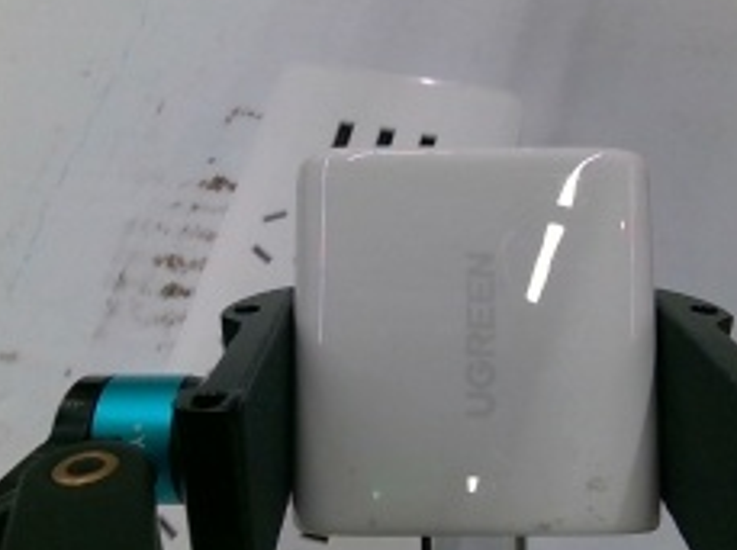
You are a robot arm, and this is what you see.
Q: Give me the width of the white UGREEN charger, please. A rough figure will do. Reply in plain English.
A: roughly 41 millimetres
